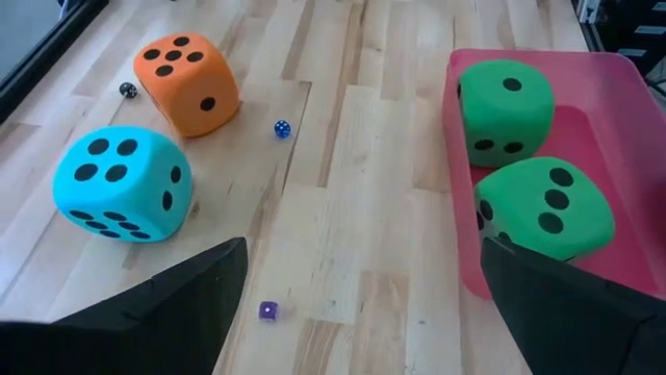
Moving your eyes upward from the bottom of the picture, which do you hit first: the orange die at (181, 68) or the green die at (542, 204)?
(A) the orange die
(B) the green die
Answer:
(B)
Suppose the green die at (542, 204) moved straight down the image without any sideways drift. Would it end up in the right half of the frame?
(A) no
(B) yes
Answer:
(B)
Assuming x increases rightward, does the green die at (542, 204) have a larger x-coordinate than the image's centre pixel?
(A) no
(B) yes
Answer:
(B)
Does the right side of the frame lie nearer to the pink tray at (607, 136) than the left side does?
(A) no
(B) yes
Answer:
(B)
